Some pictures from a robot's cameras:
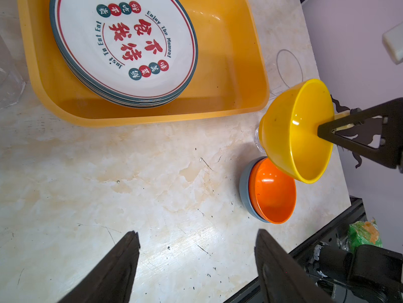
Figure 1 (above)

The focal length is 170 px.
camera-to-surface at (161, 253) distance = 265mm
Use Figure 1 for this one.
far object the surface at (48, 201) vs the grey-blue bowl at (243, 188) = the grey-blue bowl at (243, 188)
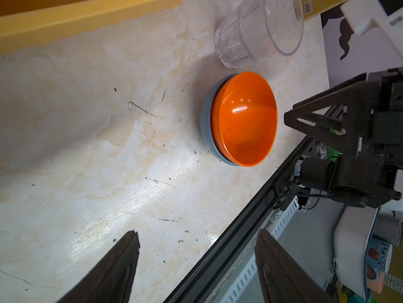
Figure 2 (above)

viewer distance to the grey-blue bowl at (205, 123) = 206mm
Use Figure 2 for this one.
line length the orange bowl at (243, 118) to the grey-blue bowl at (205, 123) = 82mm
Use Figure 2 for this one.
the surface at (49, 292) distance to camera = 163mm
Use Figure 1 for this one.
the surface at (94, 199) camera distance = 228mm
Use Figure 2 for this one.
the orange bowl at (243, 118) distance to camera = 261mm
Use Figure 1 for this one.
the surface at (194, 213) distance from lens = 300mm
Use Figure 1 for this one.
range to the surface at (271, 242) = 84mm
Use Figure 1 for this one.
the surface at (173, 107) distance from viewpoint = 300mm
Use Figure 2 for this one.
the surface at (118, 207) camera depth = 192mm
